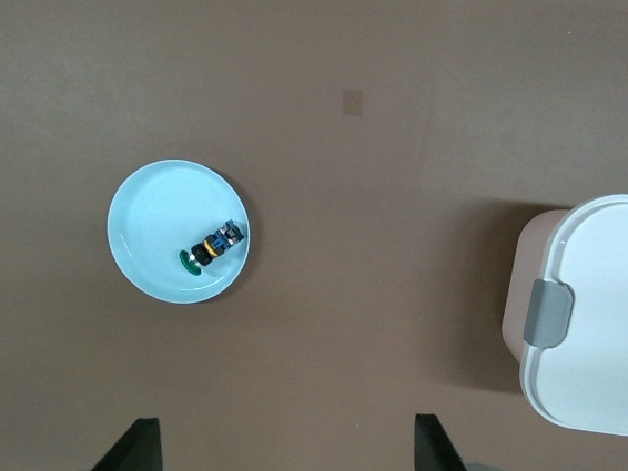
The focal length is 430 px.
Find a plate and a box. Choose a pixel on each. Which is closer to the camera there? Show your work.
Plate: at (154, 218), depth ≈ 56.1 cm
Box: at (615, 311), depth ≈ 40.0 cm
Compare the depths: 40.0 < 56.1
Closer to the camera: box
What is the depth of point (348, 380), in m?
0.592
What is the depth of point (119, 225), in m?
0.557
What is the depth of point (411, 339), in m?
0.577
